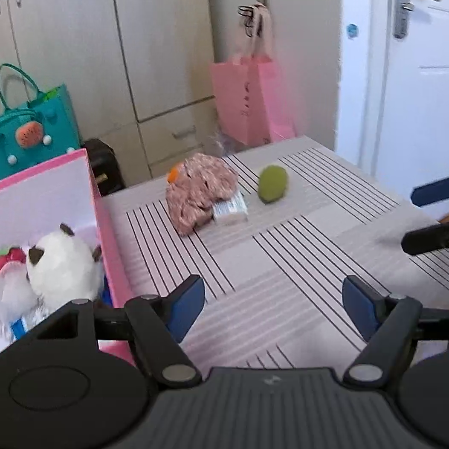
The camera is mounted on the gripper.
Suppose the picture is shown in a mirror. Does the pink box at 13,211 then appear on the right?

yes

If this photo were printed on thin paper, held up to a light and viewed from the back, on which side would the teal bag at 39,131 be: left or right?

right

